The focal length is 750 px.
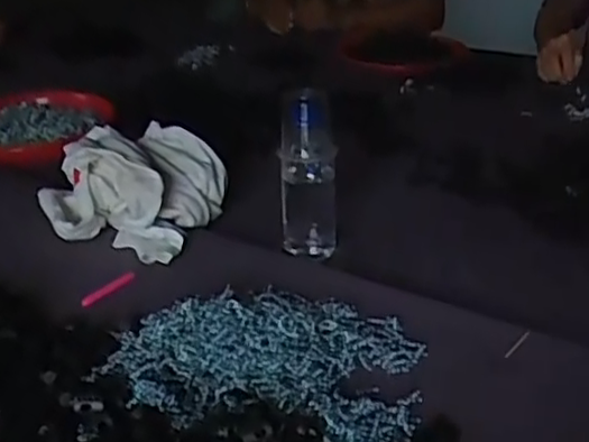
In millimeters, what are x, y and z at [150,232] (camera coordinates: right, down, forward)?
(-159, 13, 835)

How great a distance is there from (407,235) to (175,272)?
278 mm

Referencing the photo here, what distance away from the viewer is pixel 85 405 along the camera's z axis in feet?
1.831

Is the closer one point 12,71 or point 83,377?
point 83,377

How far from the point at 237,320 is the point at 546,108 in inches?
32.37

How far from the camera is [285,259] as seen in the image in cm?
82.6

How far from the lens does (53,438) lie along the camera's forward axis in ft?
1.757

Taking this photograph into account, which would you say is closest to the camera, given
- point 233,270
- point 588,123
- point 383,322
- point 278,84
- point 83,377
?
point 83,377

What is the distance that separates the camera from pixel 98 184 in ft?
2.828

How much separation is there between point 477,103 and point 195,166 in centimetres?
59.7

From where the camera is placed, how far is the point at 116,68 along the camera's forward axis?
1497mm

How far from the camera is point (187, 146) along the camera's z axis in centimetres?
91.1

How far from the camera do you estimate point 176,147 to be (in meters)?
0.909

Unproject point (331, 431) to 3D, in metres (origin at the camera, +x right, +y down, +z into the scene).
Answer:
(0.028, 0.157, 0.562)

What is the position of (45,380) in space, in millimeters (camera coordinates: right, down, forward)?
(-203, 130, 617)

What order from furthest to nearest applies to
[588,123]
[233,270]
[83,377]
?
1. [588,123]
2. [233,270]
3. [83,377]

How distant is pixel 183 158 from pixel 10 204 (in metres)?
0.217

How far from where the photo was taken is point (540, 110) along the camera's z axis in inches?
49.40

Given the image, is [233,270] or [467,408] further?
[233,270]

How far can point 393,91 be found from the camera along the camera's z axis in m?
1.383

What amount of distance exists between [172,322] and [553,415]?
1.102 feet

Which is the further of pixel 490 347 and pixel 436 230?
pixel 436 230

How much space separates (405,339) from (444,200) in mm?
301
